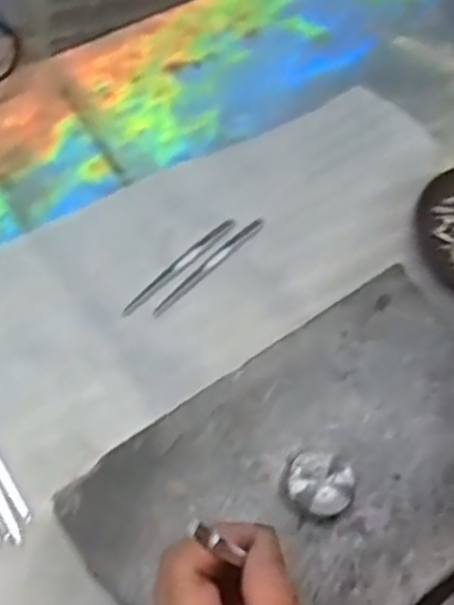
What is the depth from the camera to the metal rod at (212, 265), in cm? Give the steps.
Opposite edges: (152, 314), (262, 218)
True size across the view ≈ 9.9 cm
Size in the image = √((262 - 152)² + (314 - 218)²) = 146 px
Focal length ≈ 720 px
Distance from the camera = focal length × true size / size in the image = 720 × 9.9 / 146 = 48.8 cm
